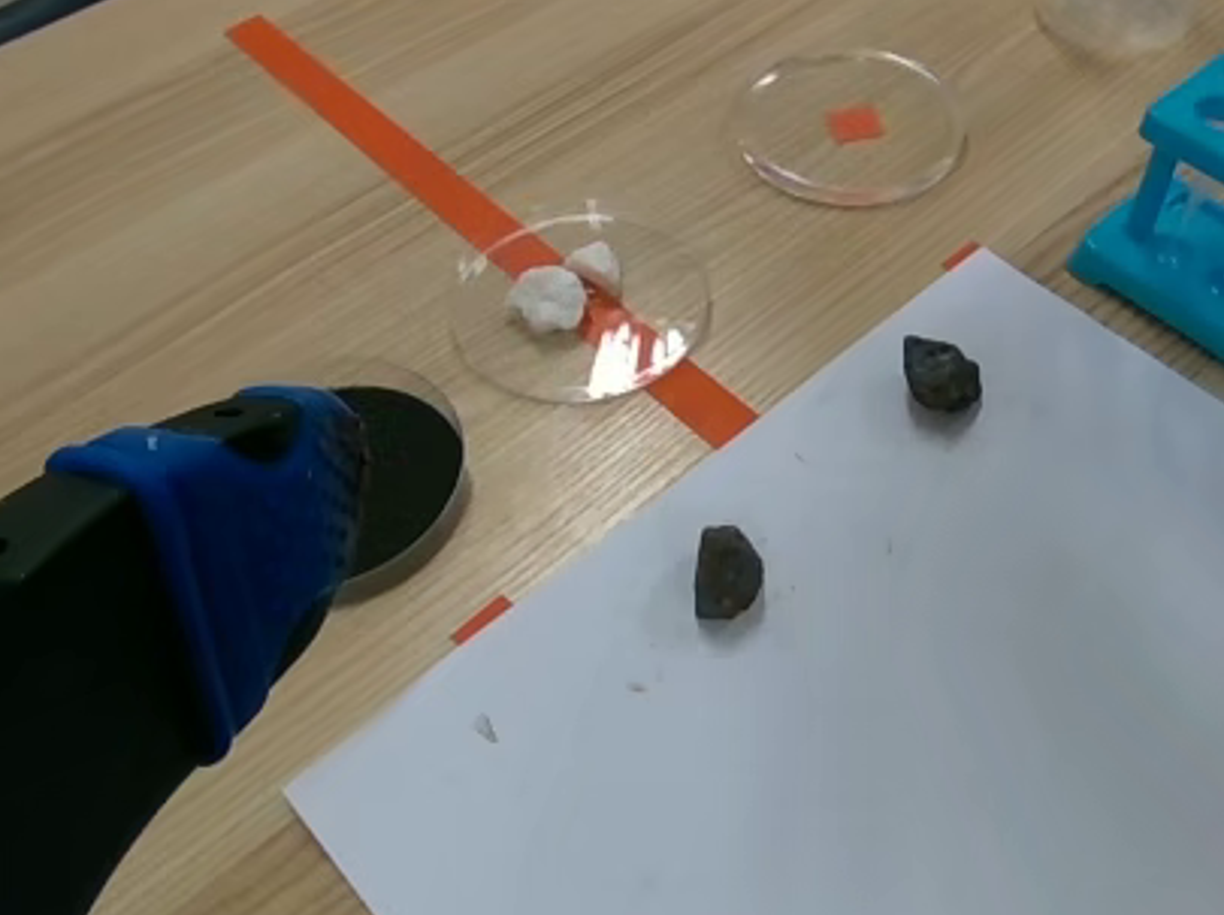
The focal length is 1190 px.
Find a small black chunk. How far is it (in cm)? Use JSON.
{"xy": [729, 581], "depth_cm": 34.1}
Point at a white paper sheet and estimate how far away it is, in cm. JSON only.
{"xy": [956, 847], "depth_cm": 30.5}
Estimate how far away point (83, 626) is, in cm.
8.0
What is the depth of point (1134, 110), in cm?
48.4
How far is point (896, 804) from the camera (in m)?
0.31
